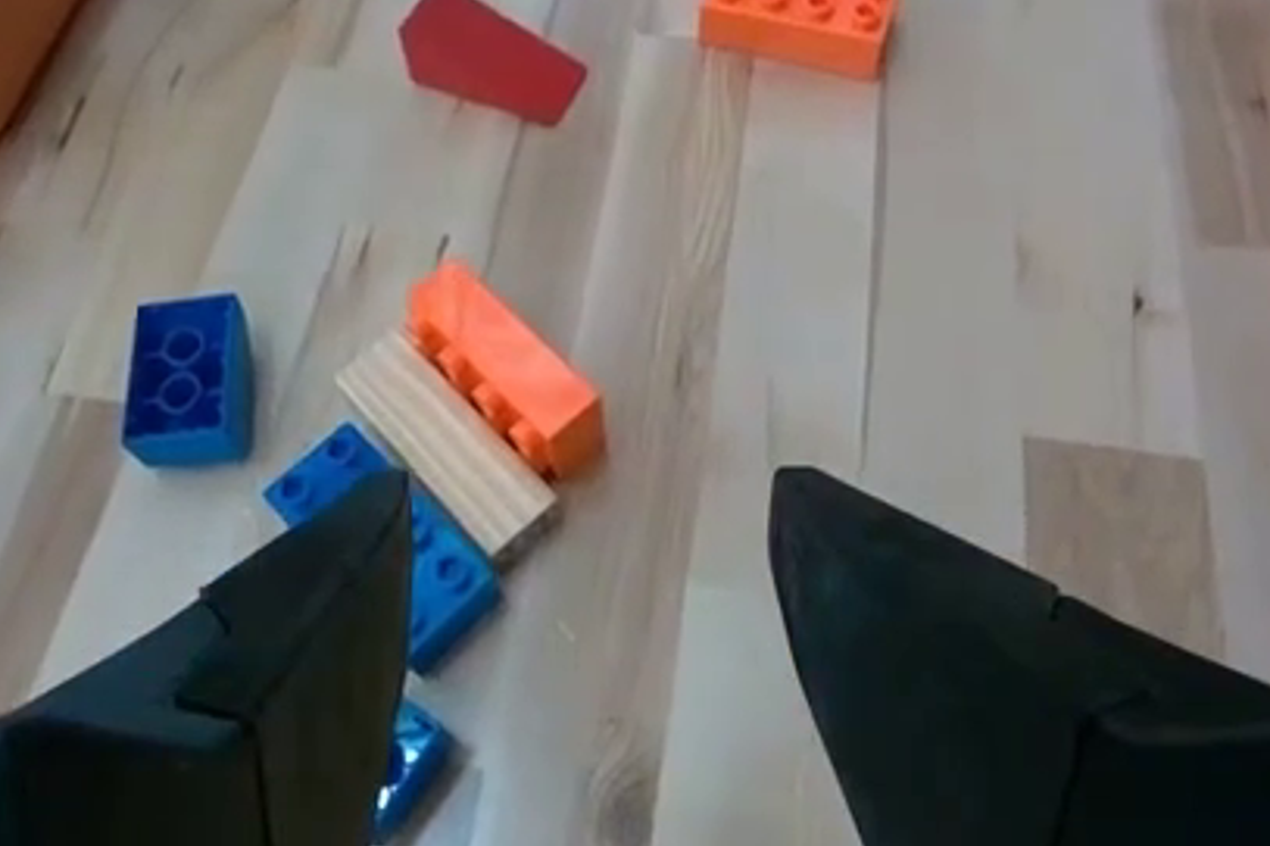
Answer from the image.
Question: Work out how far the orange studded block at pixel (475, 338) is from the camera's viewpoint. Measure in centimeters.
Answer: Looks like 28.7 centimeters.

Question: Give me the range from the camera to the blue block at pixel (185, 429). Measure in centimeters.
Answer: I'd say 30.3 centimeters.

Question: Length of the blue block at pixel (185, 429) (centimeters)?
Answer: I make the blue block at pixel (185, 429) about 5.2 centimeters.

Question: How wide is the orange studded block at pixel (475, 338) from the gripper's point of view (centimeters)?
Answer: Approximately 2.5 centimeters.

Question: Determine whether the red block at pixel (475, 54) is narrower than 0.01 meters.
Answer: Nope.

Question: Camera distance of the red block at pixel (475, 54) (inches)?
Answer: 14.3 inches, roughly.

